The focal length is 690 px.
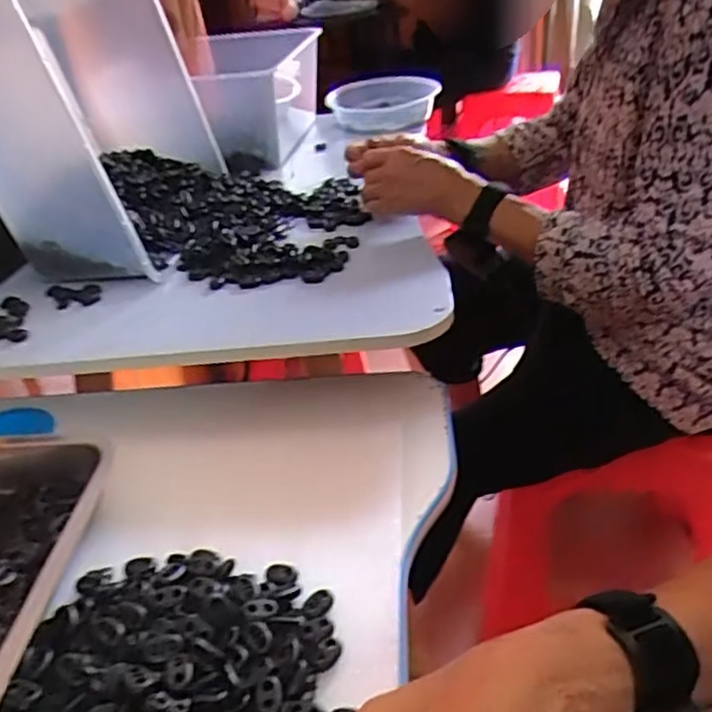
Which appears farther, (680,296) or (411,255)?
(411,255)

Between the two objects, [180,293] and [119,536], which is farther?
[180,293]

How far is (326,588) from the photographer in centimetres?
43.0

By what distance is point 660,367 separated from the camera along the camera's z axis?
70.8cm

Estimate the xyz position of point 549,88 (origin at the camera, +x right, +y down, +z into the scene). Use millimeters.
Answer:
(658, -908, 2338)

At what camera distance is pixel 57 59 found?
87.7cm

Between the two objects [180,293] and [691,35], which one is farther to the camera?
[180,293]

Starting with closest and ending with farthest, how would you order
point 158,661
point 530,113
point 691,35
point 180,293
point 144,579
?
point 158,661, point 144,579, point 691,35, point 180,293, point 530,113

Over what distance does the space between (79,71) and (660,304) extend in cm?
90.4

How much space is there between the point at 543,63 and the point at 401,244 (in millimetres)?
1918

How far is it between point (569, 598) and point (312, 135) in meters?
0.912

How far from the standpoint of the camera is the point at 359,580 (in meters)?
0.436

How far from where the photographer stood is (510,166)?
0.909m

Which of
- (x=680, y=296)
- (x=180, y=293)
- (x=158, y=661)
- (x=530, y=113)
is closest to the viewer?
(x=158, y=661)

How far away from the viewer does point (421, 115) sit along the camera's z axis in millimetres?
1130

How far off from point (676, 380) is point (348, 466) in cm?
37.6

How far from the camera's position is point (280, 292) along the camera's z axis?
67.1 centimetres

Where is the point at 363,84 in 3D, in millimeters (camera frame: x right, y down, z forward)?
(13, -469, 1191)

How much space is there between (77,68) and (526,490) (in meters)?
0.899

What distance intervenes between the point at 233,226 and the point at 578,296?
0.386 meters

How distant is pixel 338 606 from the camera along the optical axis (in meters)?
0.417

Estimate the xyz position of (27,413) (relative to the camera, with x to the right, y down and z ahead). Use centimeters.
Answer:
(-31.5, 5.5, 66.1)

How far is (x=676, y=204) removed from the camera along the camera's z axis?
607 millimetres
